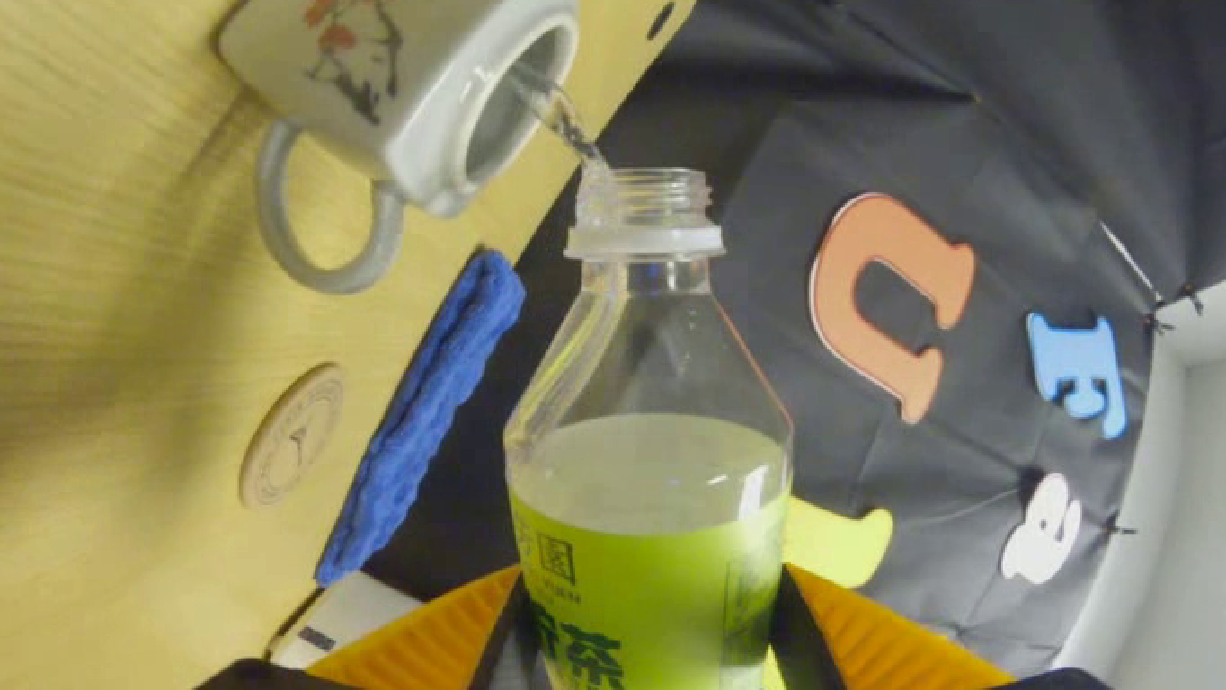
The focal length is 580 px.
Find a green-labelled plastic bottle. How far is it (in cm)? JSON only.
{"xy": [649, 424], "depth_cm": 10.3}
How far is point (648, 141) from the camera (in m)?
0.779
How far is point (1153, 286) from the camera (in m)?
1.237
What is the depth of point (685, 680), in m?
0.102
